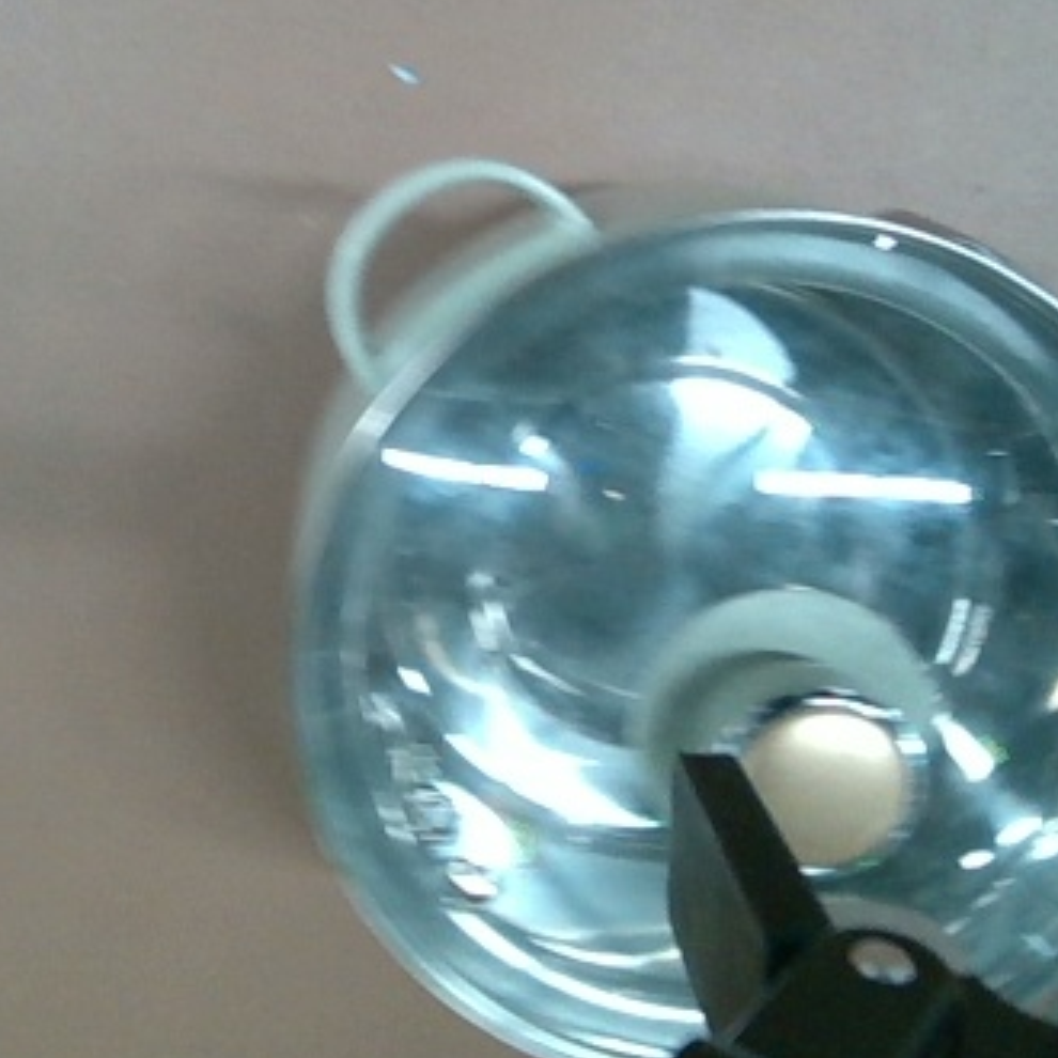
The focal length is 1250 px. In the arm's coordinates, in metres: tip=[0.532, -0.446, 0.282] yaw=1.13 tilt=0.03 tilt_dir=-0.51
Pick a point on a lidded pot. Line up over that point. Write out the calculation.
Lidded pot: pixel (758, 524)
Going straight down, the gripper lands at: (346, 521)
Offset right in the picture ≈ 0.137 m
Offset up in the picture ≈ -0.034 m
Picture right, in the arm's axes = (cos(yaw), sin(yaw)) = (cos(1.13), sin(1.13)) = (0.427, 0.904)
Picture up, in the arm's axes = (-sin(yaw), cos(yaw)) = (-0.904, 0.427)
Move = offset right × picture right + offset up × picture up = 0.137 × (0.427, 0.904) + (-0.034) × (-0.904, 0.427) = (0.089, 0.109) m
Target = tip + move = (0.532, -0.446) + (0.089, 0.109) = (0.621, -0.337) m
Distance to move = √(0.089² + 0.109²) = 0.141 m
Lined up before moving (within 0.02 m)? 0.141 ≥ 0.02, so no
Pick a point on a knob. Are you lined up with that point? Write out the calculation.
Knob: pixel (831, 777)
Going straight down, the gripper lands at: (346, 521)
Offset right in the picture ≈ 0.104 m
Offset up in the picture ≈ -0.044 m
Picture right, in the arm's axes = (cos(yaw), sin(yaw)) = (cos(1.13), sin(1.13)) = (0.427, 0.904)
Picture up, in the arm's axes = (-sin(yaw), cos(yaw)) = (-0.904, 0.427)
Move = offset right × picture right + offset up × picture up = 0.104 × (0.427, 0.904) + (-0.044) × (-0.904, 0.427) = (0.084, 0.075) m
Target = tip + move = (0.532, -0.446) + (0.084, 0.075) = (0.616, -0.371) m
Distance to move = √(0.084² + 0.075²) = 0.113 m
Lined up (within 0.02 m)? 0.113 ≥ 0.02, so no
